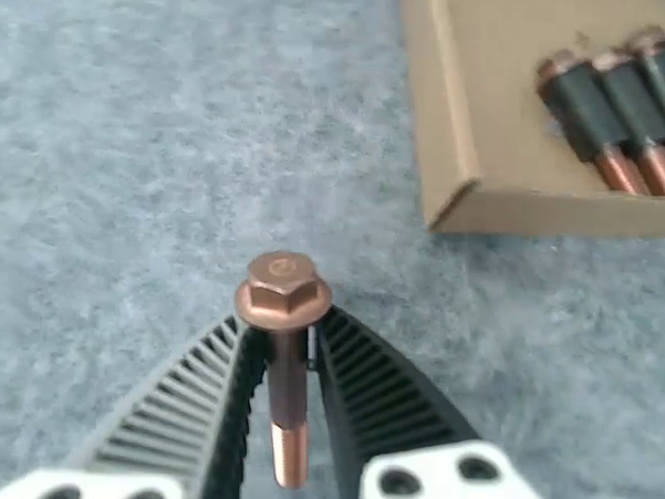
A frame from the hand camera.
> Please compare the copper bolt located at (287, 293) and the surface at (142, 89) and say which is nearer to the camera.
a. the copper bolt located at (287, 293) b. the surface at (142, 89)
a.
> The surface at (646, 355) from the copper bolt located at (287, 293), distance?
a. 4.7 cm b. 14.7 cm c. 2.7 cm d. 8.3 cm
b.
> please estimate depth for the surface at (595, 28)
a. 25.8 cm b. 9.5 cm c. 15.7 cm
a.
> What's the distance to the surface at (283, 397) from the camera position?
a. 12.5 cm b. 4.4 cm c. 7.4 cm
a.
